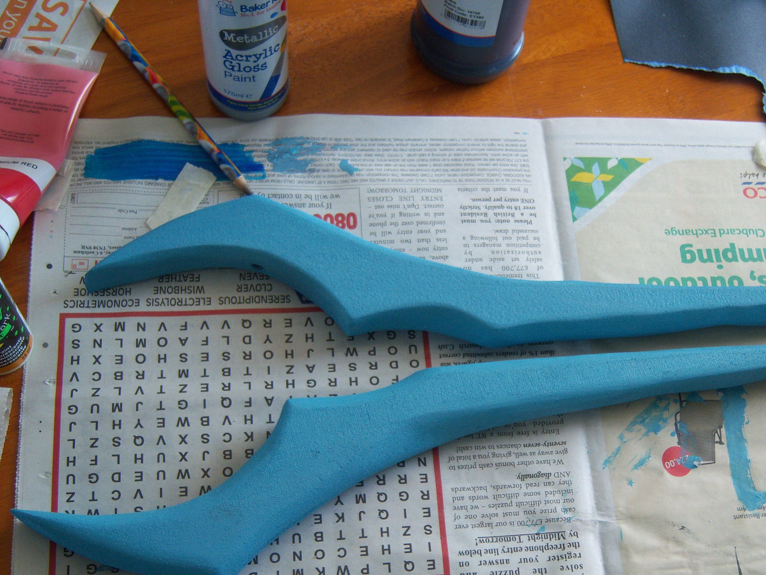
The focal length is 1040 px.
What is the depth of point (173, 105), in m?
0.598
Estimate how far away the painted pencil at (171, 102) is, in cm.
60.1
